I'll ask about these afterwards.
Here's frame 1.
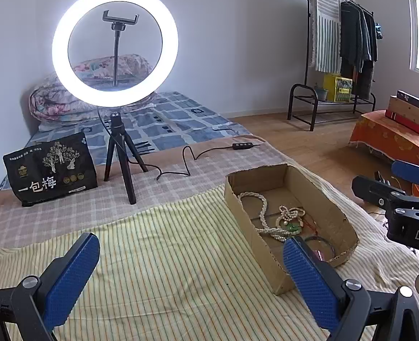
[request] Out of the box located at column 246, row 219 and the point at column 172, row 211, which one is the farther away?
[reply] The point at column 172, row 211.
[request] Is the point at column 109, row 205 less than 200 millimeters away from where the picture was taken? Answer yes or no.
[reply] No.
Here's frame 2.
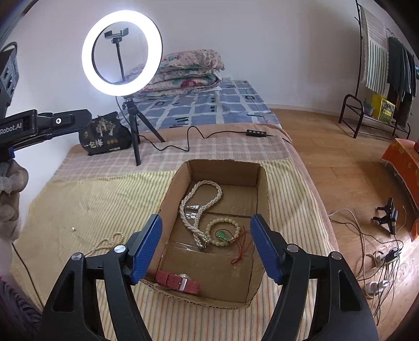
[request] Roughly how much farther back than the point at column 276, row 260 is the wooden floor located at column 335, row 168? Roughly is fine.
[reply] Roughly 727 millimeters.
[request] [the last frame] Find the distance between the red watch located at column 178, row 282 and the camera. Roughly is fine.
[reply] Roughly 170 millimeters.
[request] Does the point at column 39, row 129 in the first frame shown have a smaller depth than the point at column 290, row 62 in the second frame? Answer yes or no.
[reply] Yes.
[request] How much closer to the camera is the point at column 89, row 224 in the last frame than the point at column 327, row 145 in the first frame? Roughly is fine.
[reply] 1263 millimeters.
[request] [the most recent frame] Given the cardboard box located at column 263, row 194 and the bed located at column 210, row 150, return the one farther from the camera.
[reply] The bed.
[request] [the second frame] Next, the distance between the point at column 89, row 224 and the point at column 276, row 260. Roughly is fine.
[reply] Roughly 408 millimeters.
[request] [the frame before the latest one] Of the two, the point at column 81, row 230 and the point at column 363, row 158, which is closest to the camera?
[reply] The point at column 81, row 230.
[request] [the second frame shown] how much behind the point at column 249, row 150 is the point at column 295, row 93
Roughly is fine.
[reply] Roughly 902 millimeters.
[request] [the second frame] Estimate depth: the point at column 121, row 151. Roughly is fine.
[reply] Roughly 533 millimeters.
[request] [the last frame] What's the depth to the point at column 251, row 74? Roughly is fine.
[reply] Roughly 1298 millimeters.
